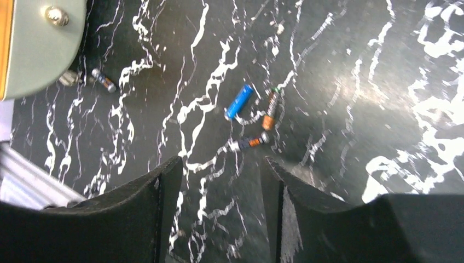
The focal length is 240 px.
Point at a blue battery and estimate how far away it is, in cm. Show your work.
Position in the image: (245, 93)
Endpoints: (227, 118), (250, 86)
Size in pixels = √((250 − 227)² + (118 − 86)²) = 39 px
True size ≈ 4.2 cm
Distance = focal length × true size / size in pixels = 240 × 4.2 / 39 = 25.8 cm
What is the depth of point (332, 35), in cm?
22.2
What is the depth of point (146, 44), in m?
0.305
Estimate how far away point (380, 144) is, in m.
0.215
